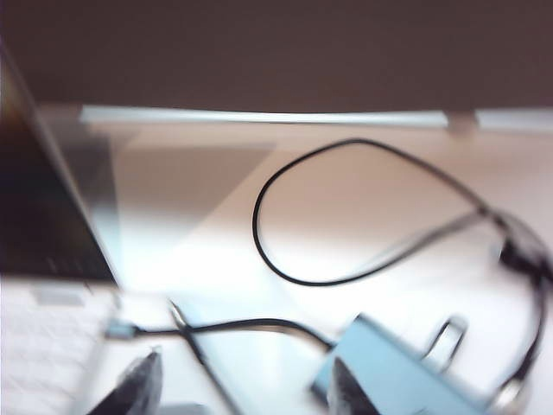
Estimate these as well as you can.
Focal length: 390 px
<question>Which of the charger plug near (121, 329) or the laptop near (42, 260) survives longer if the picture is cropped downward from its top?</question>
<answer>the charger plug</answer>
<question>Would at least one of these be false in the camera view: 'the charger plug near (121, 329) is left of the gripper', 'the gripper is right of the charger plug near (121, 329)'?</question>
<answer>no</answer>
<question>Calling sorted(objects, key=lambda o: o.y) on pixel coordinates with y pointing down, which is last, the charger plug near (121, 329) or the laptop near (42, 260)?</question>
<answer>the charger plug</answer>
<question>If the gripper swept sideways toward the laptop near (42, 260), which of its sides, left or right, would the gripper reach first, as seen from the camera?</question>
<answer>right</answer>
